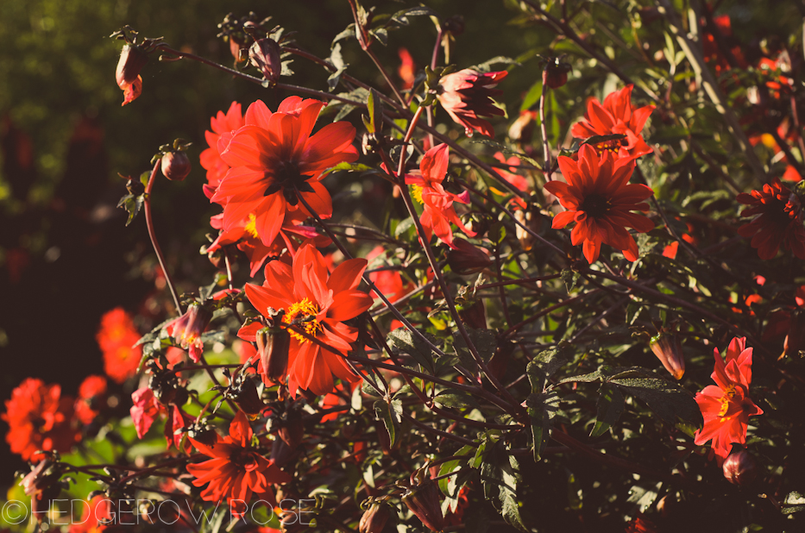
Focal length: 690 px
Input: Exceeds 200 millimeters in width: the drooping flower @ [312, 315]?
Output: no
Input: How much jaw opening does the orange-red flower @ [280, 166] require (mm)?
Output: 88 millimeters
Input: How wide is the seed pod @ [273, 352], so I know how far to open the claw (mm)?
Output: 15 millimeters
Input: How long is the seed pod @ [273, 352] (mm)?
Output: 27 millimeters
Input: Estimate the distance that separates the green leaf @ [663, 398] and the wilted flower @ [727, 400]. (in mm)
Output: 43 millimeters
